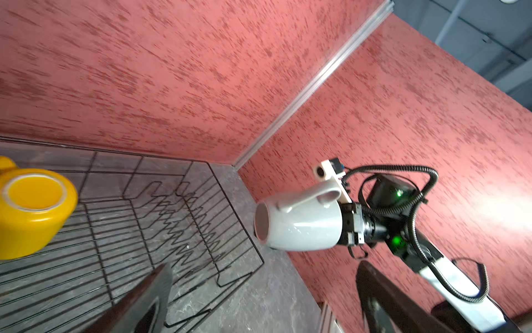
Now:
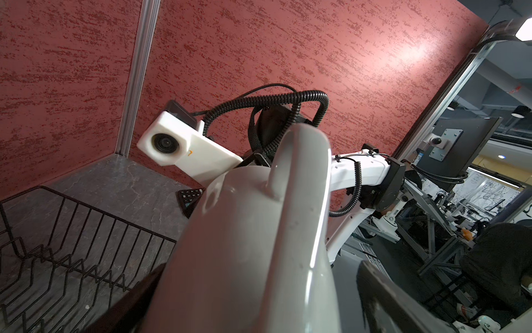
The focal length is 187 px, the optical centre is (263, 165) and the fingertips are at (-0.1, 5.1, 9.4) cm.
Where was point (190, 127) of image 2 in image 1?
[334, 171]
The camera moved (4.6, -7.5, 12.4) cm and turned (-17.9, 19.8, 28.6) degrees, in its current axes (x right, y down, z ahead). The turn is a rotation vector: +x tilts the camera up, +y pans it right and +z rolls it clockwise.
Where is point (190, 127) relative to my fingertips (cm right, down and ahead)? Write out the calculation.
Same point in image 1: (334, 171)
Lens distortion: small
With the camera's turn undone = (334, 171) rotated by (17.9, -19.8, -28.6) degrees = (250, 95)
Parallax in x = 250 - 190 = 60 px
Pixels from centre = 250 - 263 = -13 px
Depth = (focal length * move right - pixels from centre * move ahead) / parallax = (187 * 4.6 - (-13) * 12.4) / 60 = (860.2 - (-161.2)) / 60 = 1021.4 / 60 = 17.0 cm
Right of the camera: about -6.6 cm
Down from the camera: about -3.2 cm
Offset = (right, down, depth) - fingertips = (-6.6, -3.2, 17.0) - (-0.1, 5.1, 9.4) = (-6.5, -8.3, 7.6) cm
Would closing now pinch that exact spot? no
